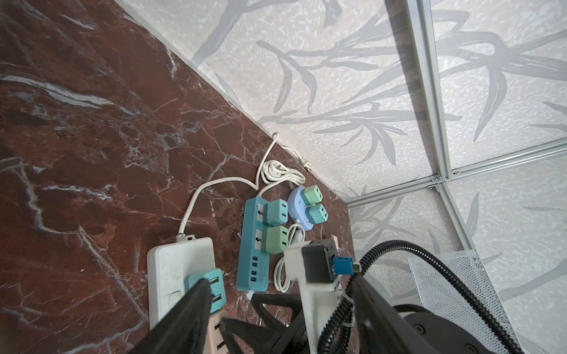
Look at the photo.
If a function returns true when its first argument is farther from the camera, does `check(the white power strip at column 176, row 260, the teal plug at column 276, row 214)` return true?
no

A cursor meant for the teal plug at column 276, row 214 was placed on the white power strip at column 176, row 260 by mistake. Which direction, as seen in this photo, corrects it: right or left?
right

Were both items moved onto the same ray from the camera without changing their distances, which would be the occluder, the teal plug at column 276, row 214 or the white power strip at column 176, row 260?
the white power strip

